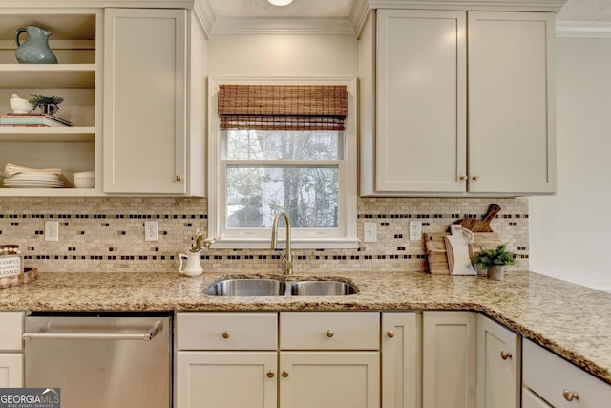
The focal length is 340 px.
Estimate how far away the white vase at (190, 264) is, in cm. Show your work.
Edges: (190, 252), (190, 277)
Real size ≈ 13.7 cm
Size in pixels = 277 - 252 = 25 px
Depth = focal length · real size / size in pixels = 340 · 13.7 / 25 = 186.3 cm
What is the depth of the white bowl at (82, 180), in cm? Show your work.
Edges: (72, 179), (94, 179)
Real size ≈ 11.5 cm
Size in pixels = 94 - 72 = 22 px
Depth = focal length · real size / size in pixels = 340 · 11.5 / 22 = 177.7 cm
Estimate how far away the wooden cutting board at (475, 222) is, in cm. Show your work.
Edges: (451, 224), (496, 203)
Real size ≈ 29.5 cm
Size in pixels = √((496 - 451)² + (224 - 203)²) = 50 px
Depth = focal length · real size / size in pixels = 340 · 29.5 / 50 = 200.6 cm
